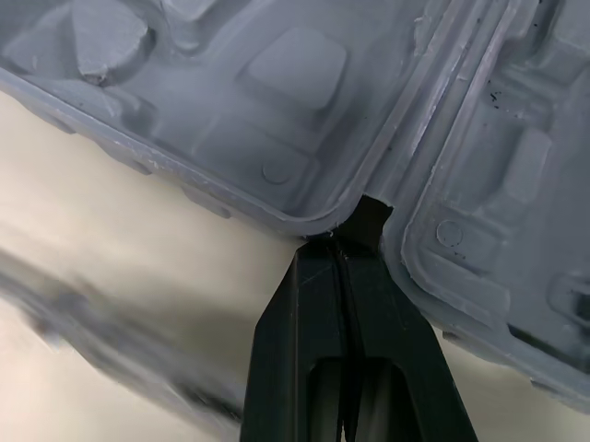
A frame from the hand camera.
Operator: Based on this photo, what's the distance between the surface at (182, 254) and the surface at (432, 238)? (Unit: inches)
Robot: approx. 2.5 inches
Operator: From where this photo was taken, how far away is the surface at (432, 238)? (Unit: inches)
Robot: approx. 3.5 inches
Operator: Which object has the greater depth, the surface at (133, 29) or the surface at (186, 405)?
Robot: the surface at (133, 29)
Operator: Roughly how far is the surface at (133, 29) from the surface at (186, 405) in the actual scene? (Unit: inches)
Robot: approx. 4.1 inches
